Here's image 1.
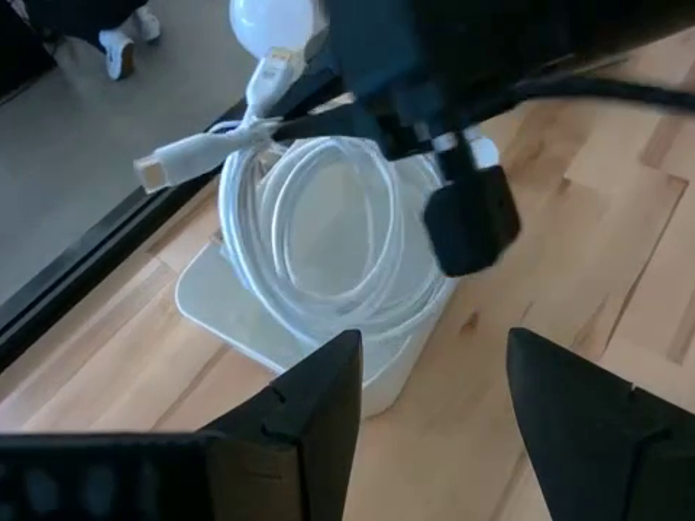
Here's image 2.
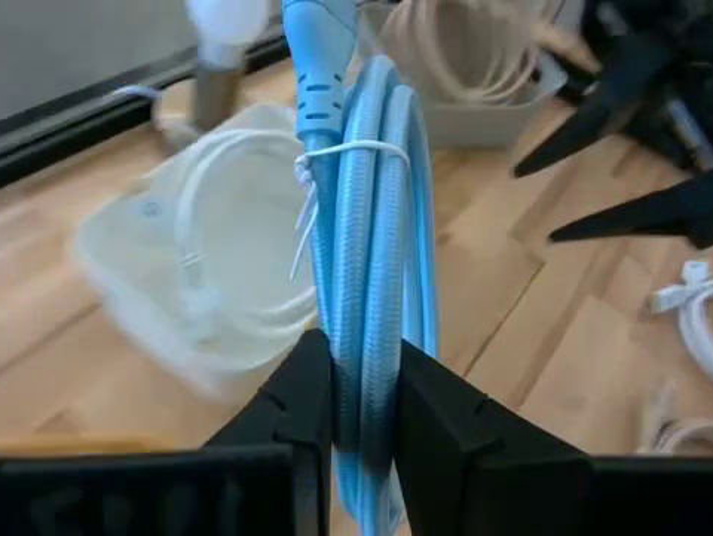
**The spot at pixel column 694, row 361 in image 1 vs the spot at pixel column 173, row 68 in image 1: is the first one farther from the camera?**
No.

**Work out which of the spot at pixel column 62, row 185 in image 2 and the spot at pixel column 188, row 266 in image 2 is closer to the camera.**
The spot at pixel column 188, row 266 in image 2 is the nearer one.

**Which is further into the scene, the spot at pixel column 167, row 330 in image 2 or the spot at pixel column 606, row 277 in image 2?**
That's the spot at pixel column 606, row 277 in image 2.

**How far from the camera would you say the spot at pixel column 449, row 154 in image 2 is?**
The depth is 51.3 cm.

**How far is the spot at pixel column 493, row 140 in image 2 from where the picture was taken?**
52.4 cm from the camera.

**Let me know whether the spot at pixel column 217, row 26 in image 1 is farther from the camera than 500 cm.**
No.

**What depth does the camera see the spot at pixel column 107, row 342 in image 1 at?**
I'd estimate 37.2 cm.

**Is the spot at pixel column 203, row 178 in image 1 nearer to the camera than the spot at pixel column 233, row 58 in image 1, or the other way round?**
That would be the spot at pixel column 203, row 178 in image 1.

